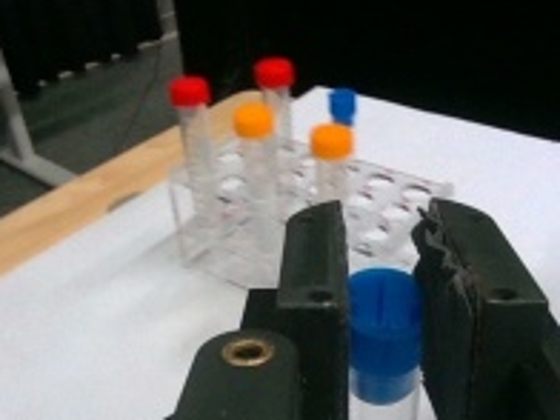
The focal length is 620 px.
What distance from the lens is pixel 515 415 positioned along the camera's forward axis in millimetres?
75

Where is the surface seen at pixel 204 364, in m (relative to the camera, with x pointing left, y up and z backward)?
(0.008, -0.017, -0.069)

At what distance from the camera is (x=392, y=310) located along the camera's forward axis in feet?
0.293

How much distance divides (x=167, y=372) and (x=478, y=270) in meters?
0.288

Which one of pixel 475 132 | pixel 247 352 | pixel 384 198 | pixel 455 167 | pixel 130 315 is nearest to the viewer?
pixel 247 352

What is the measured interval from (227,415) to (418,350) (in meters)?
0.037

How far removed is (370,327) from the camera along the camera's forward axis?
87 mm

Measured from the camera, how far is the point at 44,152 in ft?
6.275

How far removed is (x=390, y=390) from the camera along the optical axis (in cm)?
8.9

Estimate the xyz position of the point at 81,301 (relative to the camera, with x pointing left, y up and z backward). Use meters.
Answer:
(0.123, -0.058, -0.395)

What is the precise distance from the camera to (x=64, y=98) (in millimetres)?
2271

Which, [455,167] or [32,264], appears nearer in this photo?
[32,264]

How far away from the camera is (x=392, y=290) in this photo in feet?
0.304

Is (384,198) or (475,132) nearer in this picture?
(384,198)

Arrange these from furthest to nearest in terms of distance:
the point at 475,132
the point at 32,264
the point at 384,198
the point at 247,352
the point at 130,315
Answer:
the point at 475,132 → the point at 32,264 → the point at 130,315 → the point at 384,198 → the point at 247,352

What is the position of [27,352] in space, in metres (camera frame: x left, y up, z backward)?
(0.143, -0.082, -0.360)

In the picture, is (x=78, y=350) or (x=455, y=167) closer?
(x=78, y=350)

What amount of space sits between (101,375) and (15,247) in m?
0.189

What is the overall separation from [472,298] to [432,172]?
1.449 ft

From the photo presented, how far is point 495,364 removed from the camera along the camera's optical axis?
0.073 meters

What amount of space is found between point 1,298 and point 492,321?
389 mm

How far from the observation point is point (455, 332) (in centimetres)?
7.8
